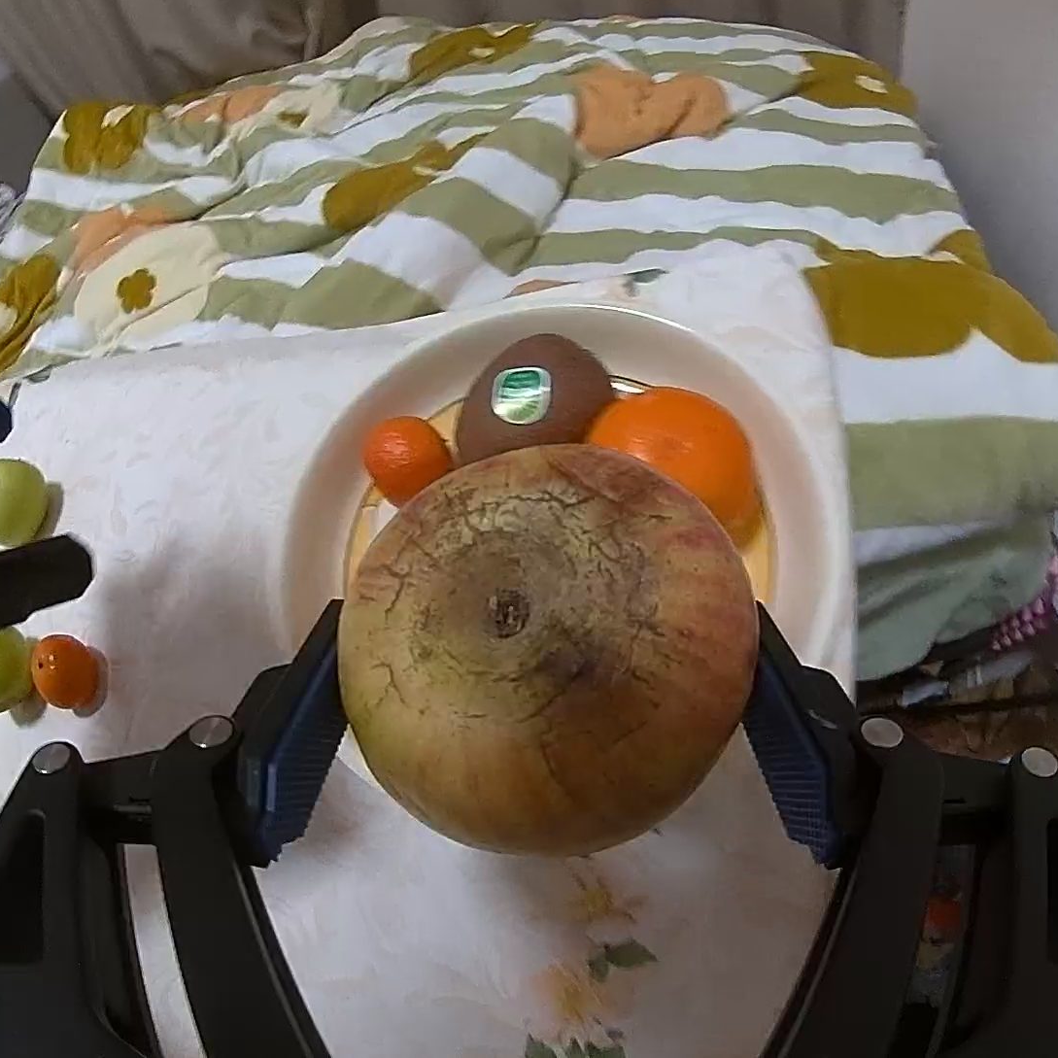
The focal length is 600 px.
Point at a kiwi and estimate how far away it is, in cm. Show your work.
Position in the image: (542, 389)
Opposite edges: (462, 406), (609, 378)
Apparent size = √((609 - 462)² + (406 - 378)²) = 150 px
Physical size ≈ 5.4 cm
Distance = focal length · physical size / apparent size = 600 · 5.4 / 150 = 21.6 cm
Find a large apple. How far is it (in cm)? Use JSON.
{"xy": [548, 630], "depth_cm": 7.7}
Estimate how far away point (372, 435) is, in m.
0.220
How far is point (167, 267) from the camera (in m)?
0.666
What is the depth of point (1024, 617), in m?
0.499
